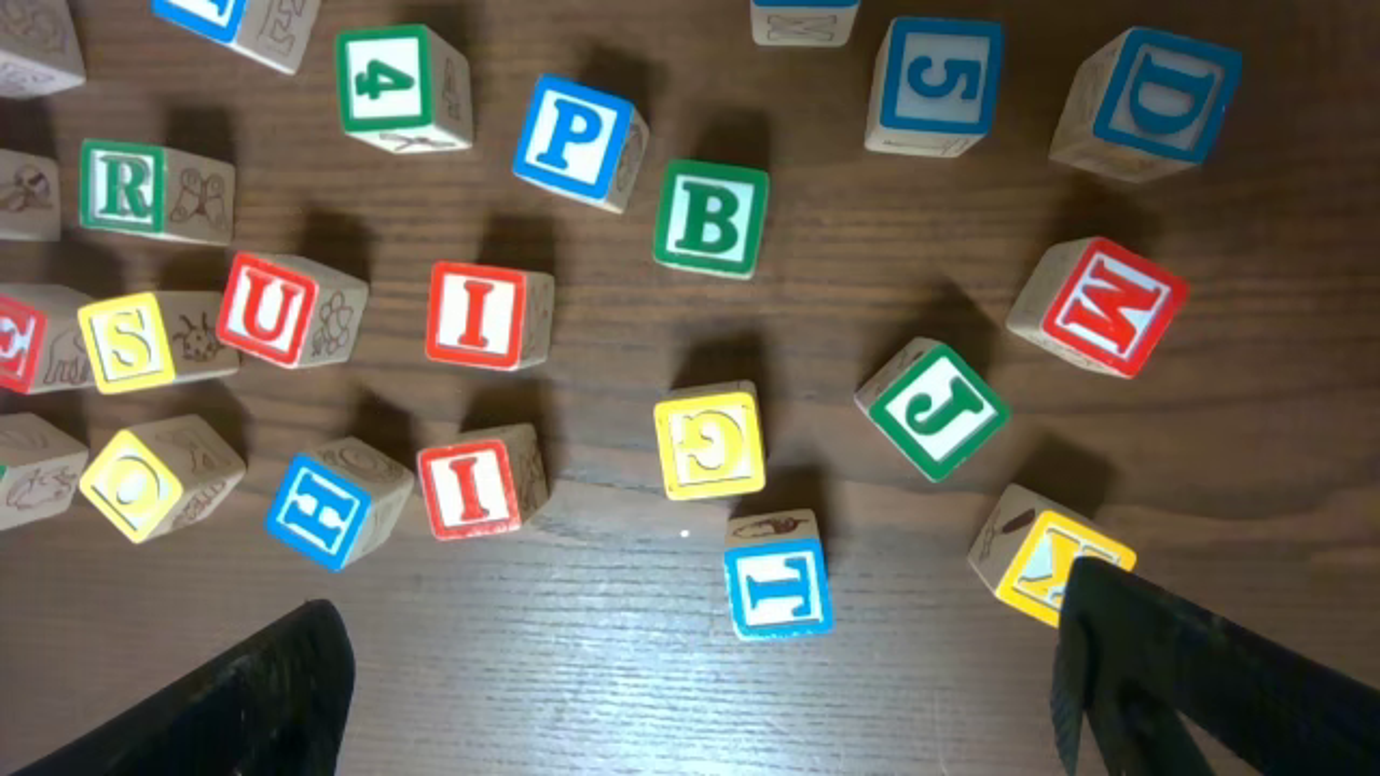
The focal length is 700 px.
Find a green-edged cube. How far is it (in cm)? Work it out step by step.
Location: (712, 218)
Edges: (703, 271), (719, 165)
Apparent size = sqrt((719 - 703)^2 + (271 - 165)^2) = 107 px
Actual size: about 3.0 cm
Depth = focal length * actual size / apparent size = 700 * 3.0 / 107 = 19.6 cm
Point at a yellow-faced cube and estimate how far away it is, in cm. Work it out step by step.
Location: (706, 417)
Edges: (702, 388), (717, 497)
Apparent size = sqrt((717 - 702)^2 + (497 - 388)^2) = 110 px
Actual size: about 3.3 cm
Depth = focal length * actual size / apparent size = 700 * 3.3 / 110 = 21.0 cm
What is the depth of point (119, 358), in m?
0.230
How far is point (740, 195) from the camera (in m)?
0.200
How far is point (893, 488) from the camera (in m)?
0.234
